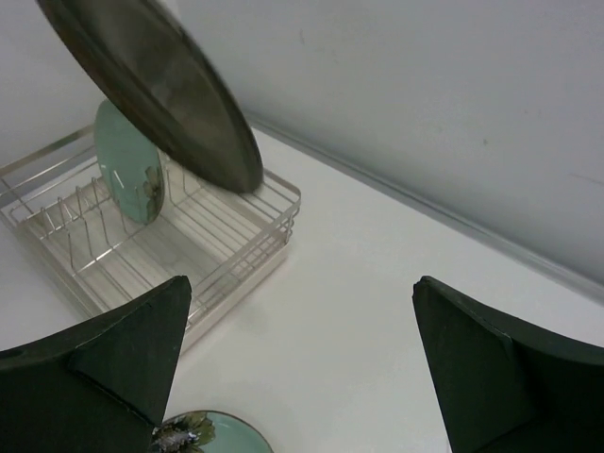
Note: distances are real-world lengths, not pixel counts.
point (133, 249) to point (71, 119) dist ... 42.0 centimeters
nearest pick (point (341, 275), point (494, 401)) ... Point (494, 401)
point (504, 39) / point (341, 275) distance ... 40.9 centimeters
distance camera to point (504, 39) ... 50.4 centimeters
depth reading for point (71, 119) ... 82.1 centimeters
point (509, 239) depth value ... 67.0 centimeters
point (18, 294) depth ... 57.9 centimeters
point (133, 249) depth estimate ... 61.9 centimeters
